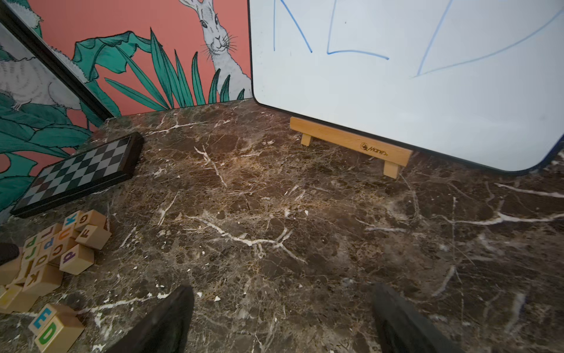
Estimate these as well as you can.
For the next grasp on the small wooden easel, shift left or shift right? Answer: Right
I need the approach-axis distance from the fingertips to the small wooden easel. Answer: 7.3 inches
